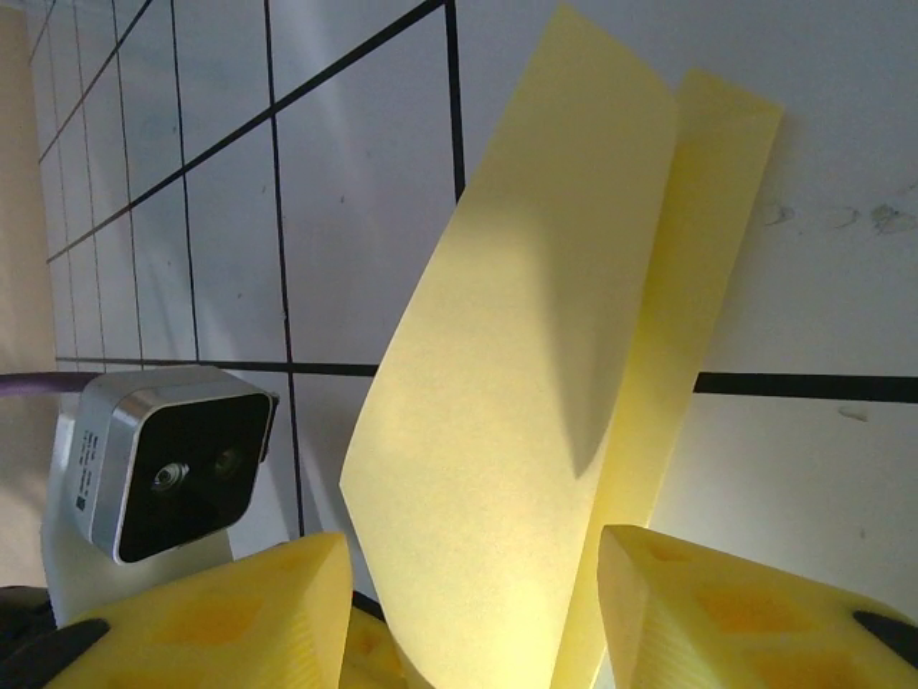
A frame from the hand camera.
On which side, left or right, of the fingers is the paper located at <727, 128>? Right
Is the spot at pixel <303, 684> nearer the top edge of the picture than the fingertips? No
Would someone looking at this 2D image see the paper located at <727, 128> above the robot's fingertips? Yes
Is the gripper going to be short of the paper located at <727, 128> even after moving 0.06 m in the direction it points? No
